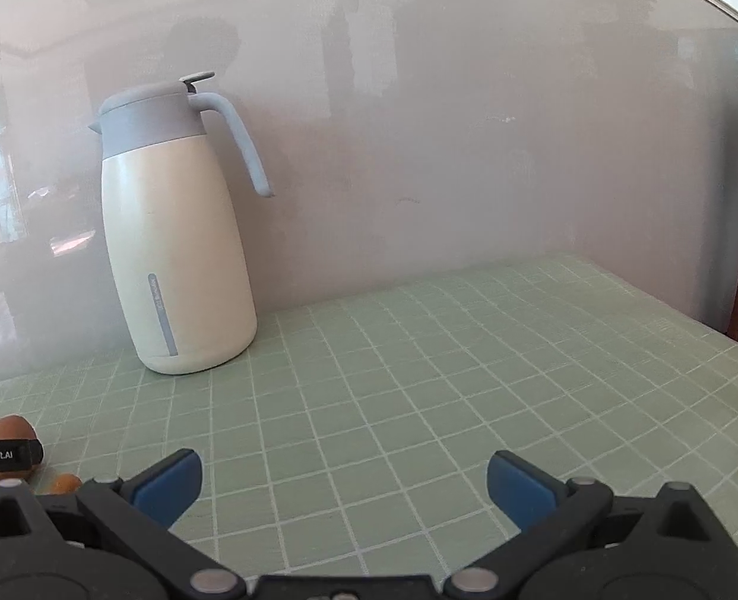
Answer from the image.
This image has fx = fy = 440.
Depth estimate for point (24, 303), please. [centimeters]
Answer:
40.9 centimeters
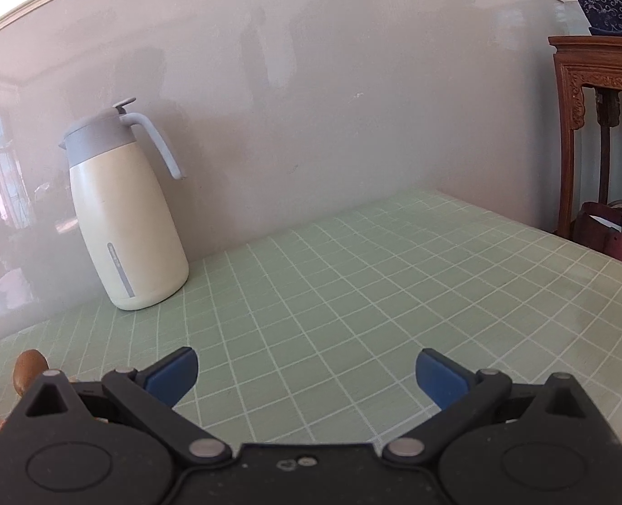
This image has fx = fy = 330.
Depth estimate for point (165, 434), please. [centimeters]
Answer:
5.6 centimeters
